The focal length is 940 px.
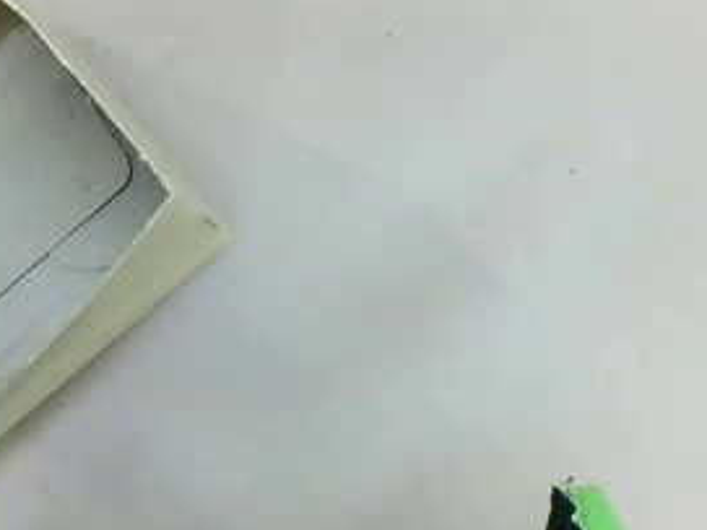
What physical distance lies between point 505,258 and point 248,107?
0.254 feet

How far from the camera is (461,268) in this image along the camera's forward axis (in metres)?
0.241

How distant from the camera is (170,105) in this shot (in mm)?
245

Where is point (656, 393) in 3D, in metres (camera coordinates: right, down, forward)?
(0.080, 0.033, 0.238)

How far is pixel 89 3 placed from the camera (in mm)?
248

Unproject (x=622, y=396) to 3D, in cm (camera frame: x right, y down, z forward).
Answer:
(7.1, 3.3, 23.8)

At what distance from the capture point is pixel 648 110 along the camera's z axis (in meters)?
0.245

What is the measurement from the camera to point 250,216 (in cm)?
24.2

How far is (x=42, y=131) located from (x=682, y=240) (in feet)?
0.570

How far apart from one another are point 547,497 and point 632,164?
89mm

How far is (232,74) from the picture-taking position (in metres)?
0.246

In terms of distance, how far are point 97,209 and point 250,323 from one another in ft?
0.167

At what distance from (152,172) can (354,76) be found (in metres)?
0.059

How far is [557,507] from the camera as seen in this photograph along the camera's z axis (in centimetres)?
13.6

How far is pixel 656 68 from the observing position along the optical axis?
24.6 centimetres

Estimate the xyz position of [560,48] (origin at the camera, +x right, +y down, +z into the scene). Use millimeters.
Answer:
(57, -58, 246)

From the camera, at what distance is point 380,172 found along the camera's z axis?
0.243 metres

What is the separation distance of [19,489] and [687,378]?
18.0 cm
